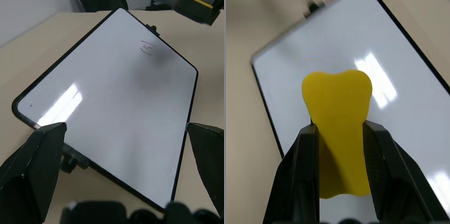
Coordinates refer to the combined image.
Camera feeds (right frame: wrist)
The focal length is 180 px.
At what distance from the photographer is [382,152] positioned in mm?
71

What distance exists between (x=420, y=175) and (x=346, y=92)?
5.2cm

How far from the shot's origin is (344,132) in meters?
0.10

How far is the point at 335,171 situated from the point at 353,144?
1.8cm

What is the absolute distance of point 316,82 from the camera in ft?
0.33

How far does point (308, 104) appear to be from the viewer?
99mm

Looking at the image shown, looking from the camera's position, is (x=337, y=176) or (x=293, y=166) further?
(x=337, y=176)

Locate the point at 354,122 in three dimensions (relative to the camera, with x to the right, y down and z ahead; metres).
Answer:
(0.009, 0.006, 0.099)

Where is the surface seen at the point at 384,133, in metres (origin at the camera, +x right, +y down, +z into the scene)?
(0.020, 0.009, 0.081)

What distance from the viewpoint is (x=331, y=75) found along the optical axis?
0.331 ft

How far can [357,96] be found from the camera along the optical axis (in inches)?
3.93

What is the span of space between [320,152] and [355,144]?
0.063 ft

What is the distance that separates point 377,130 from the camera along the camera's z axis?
0.09 meters

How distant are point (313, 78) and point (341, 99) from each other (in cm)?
1.9

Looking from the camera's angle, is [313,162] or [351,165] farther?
[351,165]

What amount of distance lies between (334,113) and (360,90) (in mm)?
19

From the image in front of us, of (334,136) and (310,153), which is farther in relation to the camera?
(334,136)

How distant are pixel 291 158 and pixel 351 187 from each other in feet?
0.15

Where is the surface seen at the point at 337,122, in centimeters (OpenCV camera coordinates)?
(0.0, 0.6, 9.8)

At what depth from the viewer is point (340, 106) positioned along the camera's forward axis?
0.10 m

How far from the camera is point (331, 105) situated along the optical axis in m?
0.10
